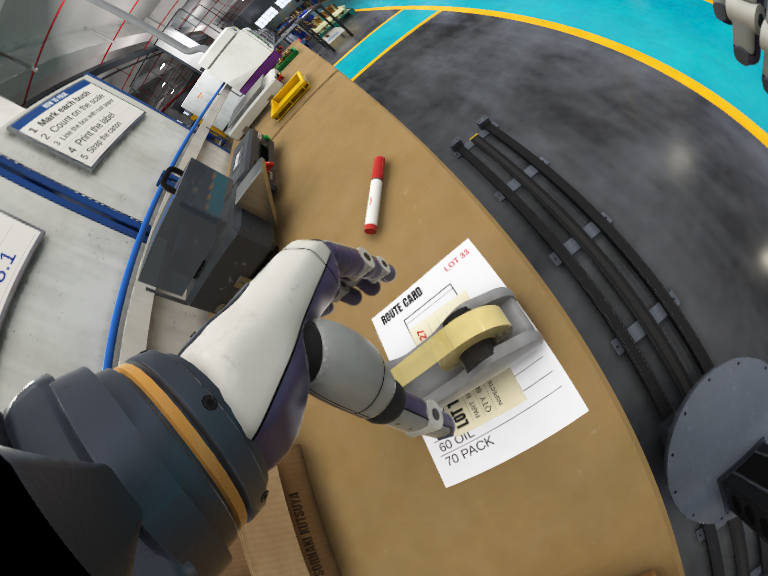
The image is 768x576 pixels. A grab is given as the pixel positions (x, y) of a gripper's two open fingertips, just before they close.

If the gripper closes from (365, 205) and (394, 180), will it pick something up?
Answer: Yes

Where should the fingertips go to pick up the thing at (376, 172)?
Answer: [[364, 197], [394, 190]]

